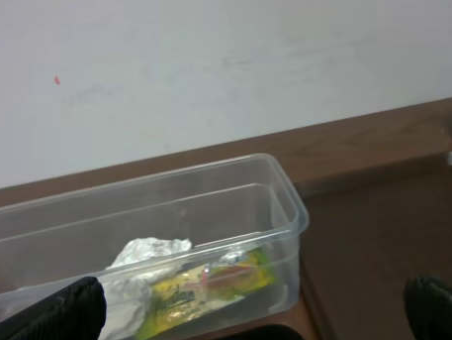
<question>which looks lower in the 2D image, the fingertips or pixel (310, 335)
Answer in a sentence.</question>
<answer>In the 2D image, pixel (310, 335) appears lower than the fingertips.</answer>
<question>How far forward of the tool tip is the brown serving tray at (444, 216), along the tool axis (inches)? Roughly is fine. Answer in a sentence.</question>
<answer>Projected onto the approach axis, the distance from the fingertips to the brown serving tray at (444, 216) comes to 9 inches.</answer>
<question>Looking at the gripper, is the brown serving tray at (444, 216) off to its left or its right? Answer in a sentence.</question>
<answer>Relative to the end effector, the brown serving tray at (444, 216) falls on the right.</answer>
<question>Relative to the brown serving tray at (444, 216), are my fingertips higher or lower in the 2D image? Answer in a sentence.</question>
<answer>In the 2D image, the fingertips appear lower than the brown serving tray at (444, 216).</answer>
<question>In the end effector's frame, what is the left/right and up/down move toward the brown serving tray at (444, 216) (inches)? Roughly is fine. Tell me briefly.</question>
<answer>It's 9 inches to the right and 5 inches down.</answer>
